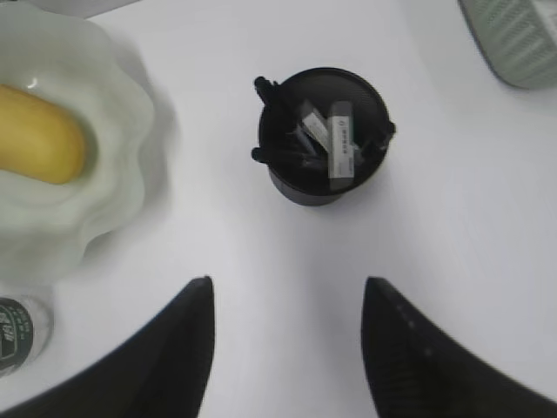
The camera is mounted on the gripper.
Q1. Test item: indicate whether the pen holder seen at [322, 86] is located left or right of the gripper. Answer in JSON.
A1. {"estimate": "right"}

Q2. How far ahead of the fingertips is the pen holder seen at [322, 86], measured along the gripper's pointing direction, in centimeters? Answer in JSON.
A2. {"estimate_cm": 18.1}

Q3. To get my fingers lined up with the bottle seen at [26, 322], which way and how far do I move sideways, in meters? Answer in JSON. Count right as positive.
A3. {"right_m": -0.194}

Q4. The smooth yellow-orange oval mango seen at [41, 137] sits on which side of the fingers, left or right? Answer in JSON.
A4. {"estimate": "left"}

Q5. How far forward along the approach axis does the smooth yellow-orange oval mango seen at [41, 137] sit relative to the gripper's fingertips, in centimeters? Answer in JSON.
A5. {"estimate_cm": 21.5}

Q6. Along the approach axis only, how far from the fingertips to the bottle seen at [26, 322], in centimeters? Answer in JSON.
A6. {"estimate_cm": 16.7}

